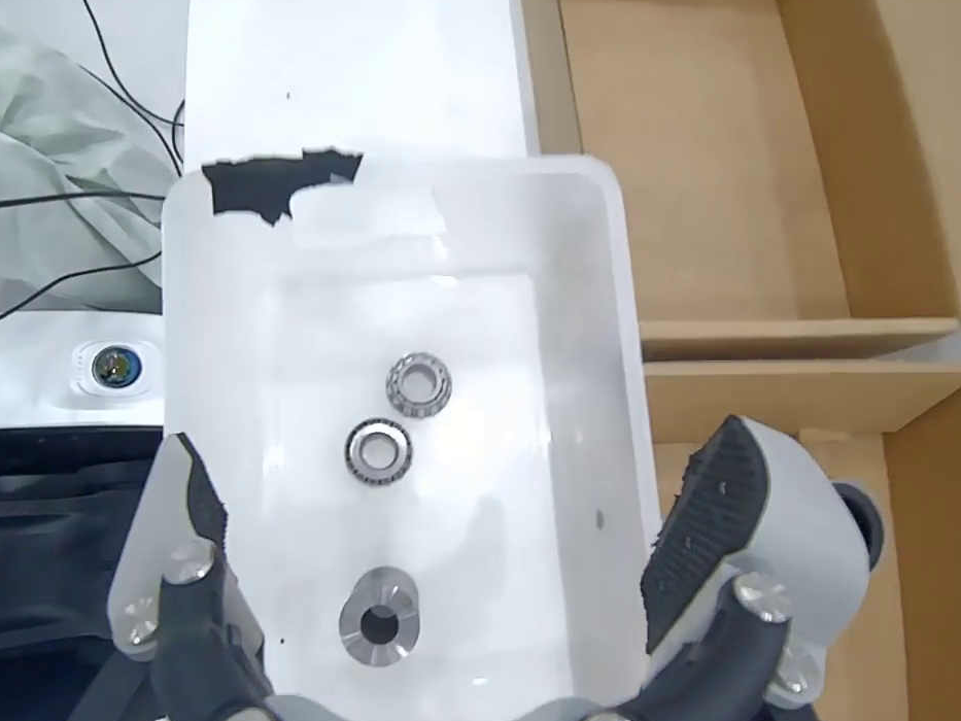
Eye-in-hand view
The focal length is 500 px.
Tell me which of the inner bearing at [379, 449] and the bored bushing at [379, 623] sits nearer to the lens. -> the bored bushing
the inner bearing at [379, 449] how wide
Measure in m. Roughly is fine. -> 0.04 m
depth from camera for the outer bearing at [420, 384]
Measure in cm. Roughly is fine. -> 29 cm
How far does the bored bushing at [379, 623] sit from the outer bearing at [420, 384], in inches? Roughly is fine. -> 5 in
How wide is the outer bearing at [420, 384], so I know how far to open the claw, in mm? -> 37 mm
